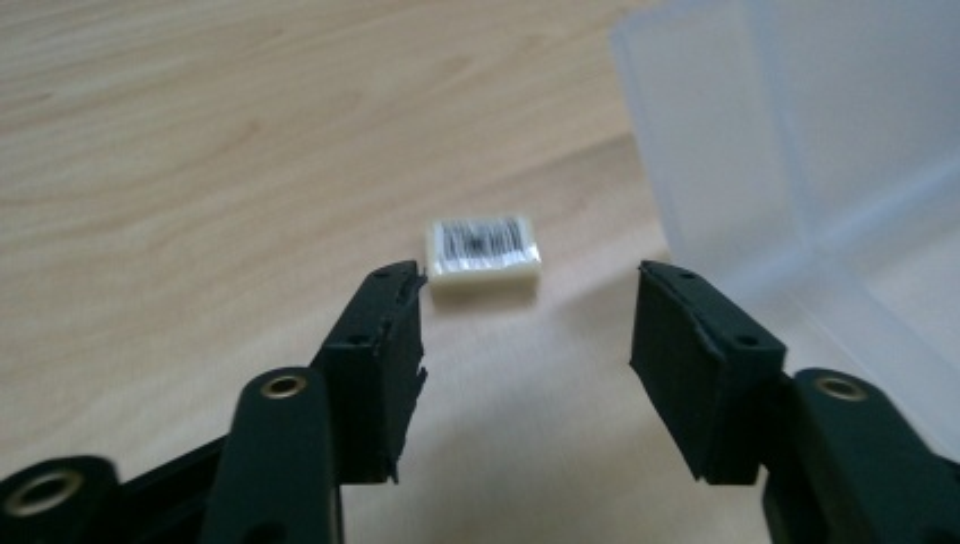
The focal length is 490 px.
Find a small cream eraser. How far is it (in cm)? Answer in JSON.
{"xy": [481, 248], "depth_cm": 14.8}
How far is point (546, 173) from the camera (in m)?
0.176
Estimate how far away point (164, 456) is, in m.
0.124
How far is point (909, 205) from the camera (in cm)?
16.5
